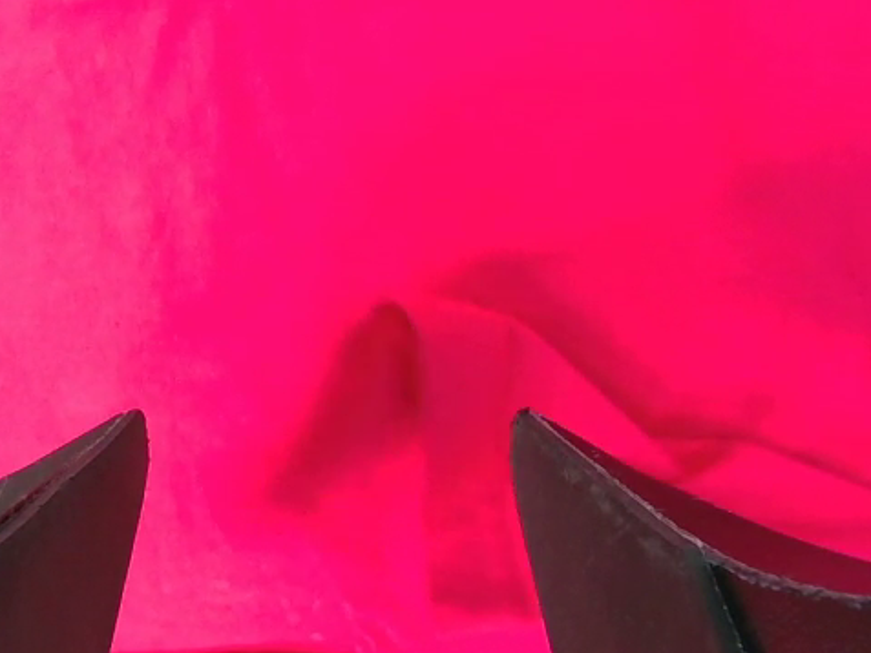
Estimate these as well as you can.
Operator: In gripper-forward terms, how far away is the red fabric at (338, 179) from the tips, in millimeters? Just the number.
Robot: 75
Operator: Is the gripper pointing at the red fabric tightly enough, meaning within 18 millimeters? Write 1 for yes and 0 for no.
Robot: 1
